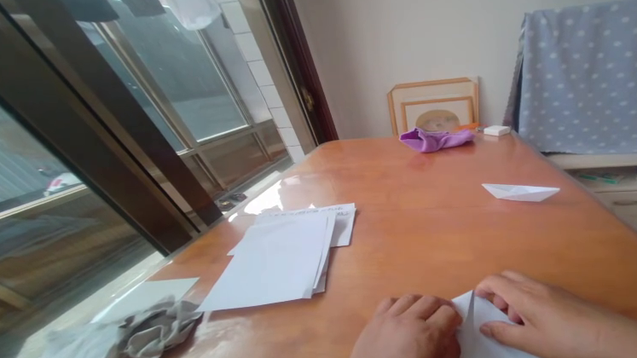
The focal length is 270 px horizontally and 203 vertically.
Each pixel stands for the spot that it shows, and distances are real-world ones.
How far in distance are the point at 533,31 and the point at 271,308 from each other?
4.556 feet

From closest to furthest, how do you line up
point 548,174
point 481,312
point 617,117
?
1. point 481,312
2. point 548,174
3. point 617,117

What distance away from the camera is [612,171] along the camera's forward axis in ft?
3.425

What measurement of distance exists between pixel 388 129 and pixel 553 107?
85.1 cm

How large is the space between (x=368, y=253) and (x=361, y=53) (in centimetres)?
140.1

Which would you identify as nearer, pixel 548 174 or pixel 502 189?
pixel 502 189

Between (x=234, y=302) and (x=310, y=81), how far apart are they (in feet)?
4.110

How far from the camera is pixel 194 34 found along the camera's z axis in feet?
9.058

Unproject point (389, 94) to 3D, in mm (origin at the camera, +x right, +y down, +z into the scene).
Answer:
(389, -617, 1468)

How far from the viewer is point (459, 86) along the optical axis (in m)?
1.315

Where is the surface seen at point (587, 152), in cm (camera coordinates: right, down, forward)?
(131.8, -18.7, 104.3)

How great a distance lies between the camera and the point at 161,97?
2.554 metres

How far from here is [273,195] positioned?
3065 millimetres

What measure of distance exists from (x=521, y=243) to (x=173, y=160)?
784 mm

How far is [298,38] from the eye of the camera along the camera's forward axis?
4.144 feet

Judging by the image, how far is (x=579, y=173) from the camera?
3.615ft

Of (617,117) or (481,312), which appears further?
(617,117)

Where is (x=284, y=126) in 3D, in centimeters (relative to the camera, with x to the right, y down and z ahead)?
(-16.0, -37.4, 161.6)

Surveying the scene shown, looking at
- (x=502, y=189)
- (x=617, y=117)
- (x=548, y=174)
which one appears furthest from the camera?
(x=617, y=117)

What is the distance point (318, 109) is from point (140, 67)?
1698 millimetres

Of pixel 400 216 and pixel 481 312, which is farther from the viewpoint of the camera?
pixel 400 216

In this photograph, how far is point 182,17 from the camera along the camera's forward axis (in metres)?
2.106

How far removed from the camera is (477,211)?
0.458 meters
